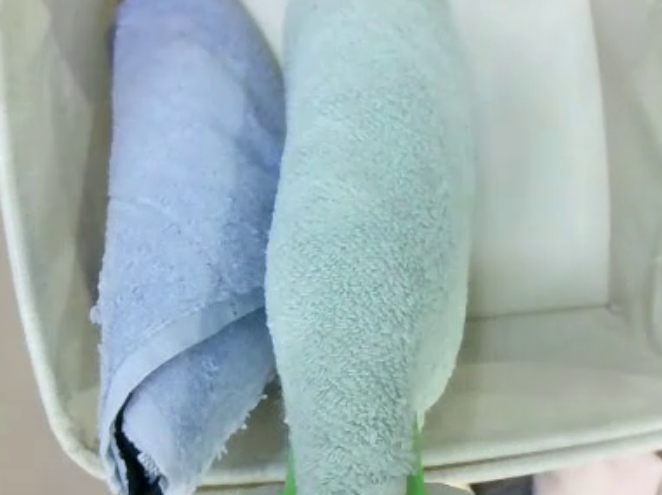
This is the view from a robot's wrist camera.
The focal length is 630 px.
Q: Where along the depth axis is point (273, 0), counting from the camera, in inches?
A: I'd estimate 12.6 inches.
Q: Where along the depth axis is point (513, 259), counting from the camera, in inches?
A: I'd estimate 13.4 inches.
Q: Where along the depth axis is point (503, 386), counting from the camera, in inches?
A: I'd estimate 10.4 inches.
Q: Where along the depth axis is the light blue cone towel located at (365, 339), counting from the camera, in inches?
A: I'd estimate 4.9 inches.
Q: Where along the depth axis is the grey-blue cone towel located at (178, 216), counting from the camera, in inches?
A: I'd estimate 8.2 inches.
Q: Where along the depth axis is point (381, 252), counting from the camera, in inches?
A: I'd estimate 5.5 inches.
